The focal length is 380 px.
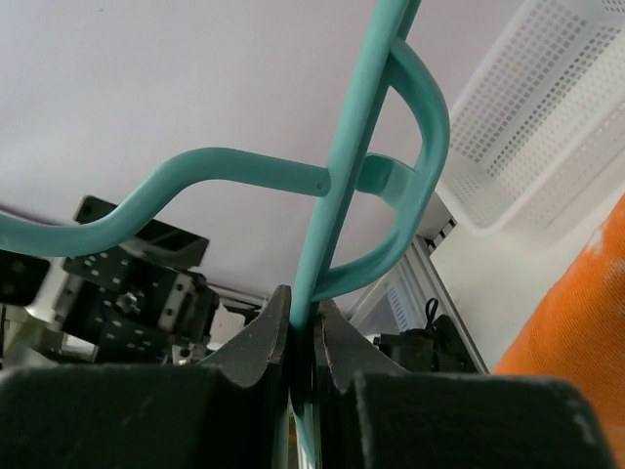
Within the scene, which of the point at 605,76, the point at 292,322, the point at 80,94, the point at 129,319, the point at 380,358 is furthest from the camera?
the point at 80,94

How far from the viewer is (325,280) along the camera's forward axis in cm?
10.5

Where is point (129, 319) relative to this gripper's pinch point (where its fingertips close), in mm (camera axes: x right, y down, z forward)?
(-129, 39, 127)

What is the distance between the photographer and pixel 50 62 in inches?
21.33

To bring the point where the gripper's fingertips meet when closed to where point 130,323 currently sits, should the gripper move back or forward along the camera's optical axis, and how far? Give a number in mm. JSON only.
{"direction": "forward", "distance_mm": 127}

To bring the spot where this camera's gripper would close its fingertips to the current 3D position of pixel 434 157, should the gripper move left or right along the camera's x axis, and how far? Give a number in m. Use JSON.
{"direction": "right", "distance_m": 0.035}

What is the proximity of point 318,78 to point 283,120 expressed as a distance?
0.087m

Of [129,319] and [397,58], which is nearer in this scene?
[397,58]

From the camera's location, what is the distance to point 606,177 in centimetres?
47.3

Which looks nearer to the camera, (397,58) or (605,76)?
(397,58)

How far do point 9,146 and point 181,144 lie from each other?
0.894 ft

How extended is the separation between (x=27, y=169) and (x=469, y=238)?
29.93 inches

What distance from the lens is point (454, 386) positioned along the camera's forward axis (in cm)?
3.4

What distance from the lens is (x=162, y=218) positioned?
0.724m

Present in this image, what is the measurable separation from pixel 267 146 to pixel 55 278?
42.3 cm

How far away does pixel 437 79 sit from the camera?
24.26 inches

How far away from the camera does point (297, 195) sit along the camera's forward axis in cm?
72.1

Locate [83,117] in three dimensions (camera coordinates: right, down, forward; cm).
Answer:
(-35.8, -18.8, 59.3)

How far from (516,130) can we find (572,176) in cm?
19.7

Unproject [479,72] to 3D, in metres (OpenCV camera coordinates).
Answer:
(0.266, -0.263, 0.605)

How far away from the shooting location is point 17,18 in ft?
1.662

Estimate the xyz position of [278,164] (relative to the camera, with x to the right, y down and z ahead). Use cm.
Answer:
(-0.8, -1.8, 9.2)

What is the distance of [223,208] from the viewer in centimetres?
72.5

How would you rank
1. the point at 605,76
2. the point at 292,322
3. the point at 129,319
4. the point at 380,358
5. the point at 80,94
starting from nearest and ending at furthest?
the point at 380,358, the point at 292,322, the point at 129,319, the point at 605,76, the point at 80,94

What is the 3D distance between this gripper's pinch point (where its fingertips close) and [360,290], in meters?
0.760

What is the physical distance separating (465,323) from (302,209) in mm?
353

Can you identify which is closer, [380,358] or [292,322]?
[380,358]
